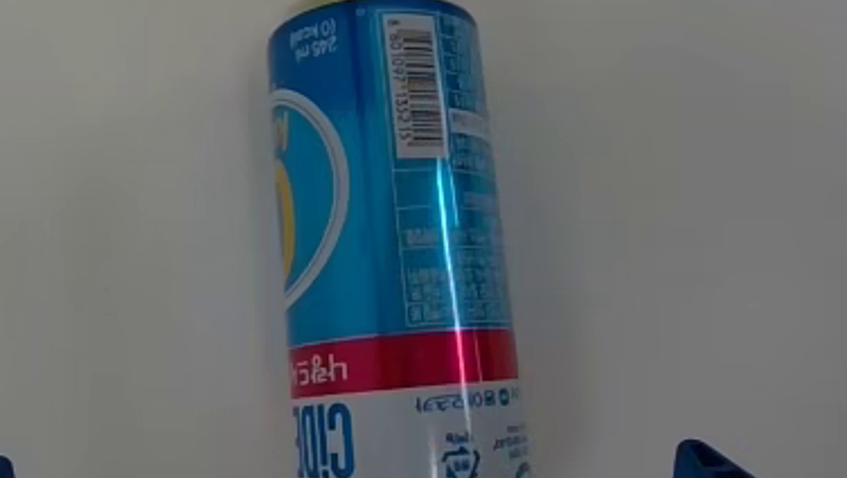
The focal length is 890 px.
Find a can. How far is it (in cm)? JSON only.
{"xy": [411, 436], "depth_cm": 18.0}
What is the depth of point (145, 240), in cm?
23.8
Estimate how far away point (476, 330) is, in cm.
18.8
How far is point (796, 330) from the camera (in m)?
0.226
